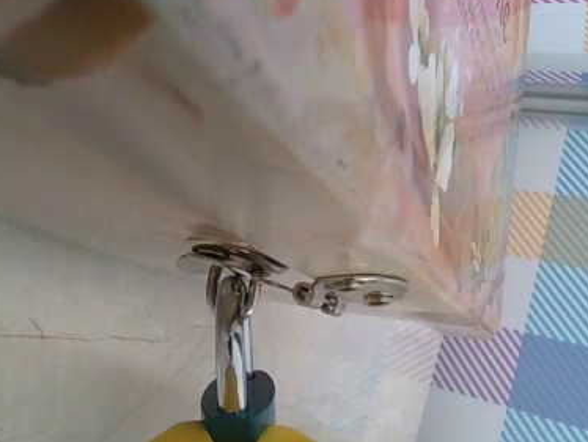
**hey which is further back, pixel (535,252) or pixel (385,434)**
pixel (535,252)

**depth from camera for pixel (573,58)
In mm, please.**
about 745 millimeters

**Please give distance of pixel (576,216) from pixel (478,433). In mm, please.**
about 284 millimeters

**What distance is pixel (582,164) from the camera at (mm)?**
about 795 millimeters

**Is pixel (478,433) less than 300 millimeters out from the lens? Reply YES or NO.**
NO

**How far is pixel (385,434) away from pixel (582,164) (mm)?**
about 454 millimeters

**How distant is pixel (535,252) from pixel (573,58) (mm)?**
about 229 millimeters

